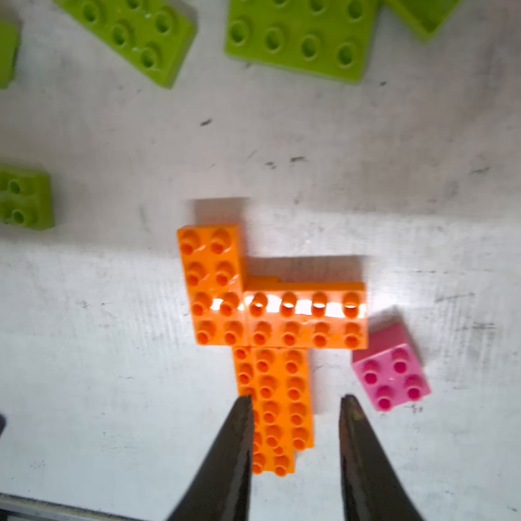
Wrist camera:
Held up as a printed transparency and seen from its printed side, which side of the pink square brick at [387, 368] would the orange brick at [296, 315] be on, right or left?
A) right
B) left
B)
To start with the rightmost of the two items in the image, which should the arm pick up, the orange brick at [296, 315] or the pink square brick at [387, 368]?
A) the pink square brick
B) the orange brick
A)
